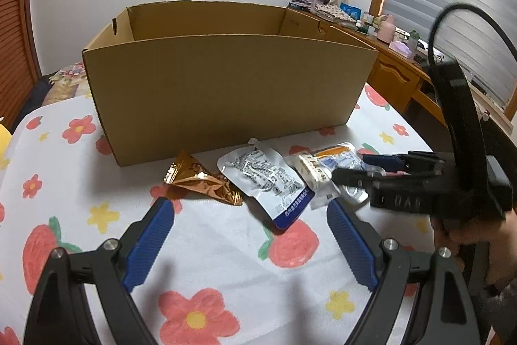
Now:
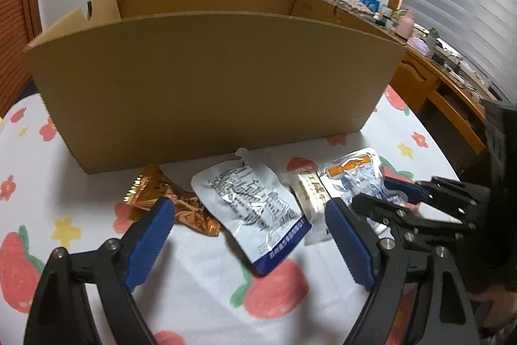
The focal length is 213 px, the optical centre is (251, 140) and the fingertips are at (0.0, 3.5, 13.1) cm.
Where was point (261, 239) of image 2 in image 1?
[277, 202]
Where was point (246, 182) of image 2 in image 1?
[260, 161]
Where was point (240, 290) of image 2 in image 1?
[265, 246]
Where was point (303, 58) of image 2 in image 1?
[296, 66]
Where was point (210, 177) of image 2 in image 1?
[232, 159]
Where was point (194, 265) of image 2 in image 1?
[225, 229]
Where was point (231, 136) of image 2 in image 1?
[245, 128]
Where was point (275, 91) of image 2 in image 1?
[277, 91]
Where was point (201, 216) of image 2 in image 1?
[227, 188]
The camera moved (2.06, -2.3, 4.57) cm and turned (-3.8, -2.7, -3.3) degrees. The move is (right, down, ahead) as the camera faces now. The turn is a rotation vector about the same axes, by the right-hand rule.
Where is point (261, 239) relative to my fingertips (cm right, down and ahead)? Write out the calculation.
Same point in image 1: (277, 202)
Lens distortion: too large to triangulate
Depth by eye ≈ 12.8 cm
Right of the camera ≈ 0.6 cm
Down from the camera ≈ 6.4 cm
Offset = (right, down, depth) - fingertips = (0.6, 6.4, 12.8) - (0.0, 3.5, 13.1) = (0.6, 2.9, -0.3) cm
Between the fingers? no
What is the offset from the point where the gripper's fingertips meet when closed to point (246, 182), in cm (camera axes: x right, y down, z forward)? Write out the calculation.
Same point in image 1: (260, 161)
Lens distortion: small
Corrected for the turn = (260, 161) rotated by (3.8, 2.7, 3.3) degrees = (269, 148)
Parallax in y = 148 - 182 = -34 px
Pixels from centre = 148 - 140 = 8 px
Depth = (focal length · move down - pixels from centre · move ahead) / parallax = (213 · (-2.3) - 8 · 4.57) / (-34) = (-489.9 - 36.56) / (-34) = -526.46 / (-34) = 15.5 cm
Right of the camera = (x - centre x) · depth / focal length = (246 - 251) · 15.5 / 213 = -0.4 cm
Down from the camera = (y - centre y) · depth / focal length = (182 - 140) · 15.5 / 213 = 3.1 cm
Offset = (right, down, depth) - fingertips = (-0.4, 3.1, 15.5) - (0.0, 3.5, 13.1) = (-0.4, -0.4, 2.4) cm
Between the fingers? no
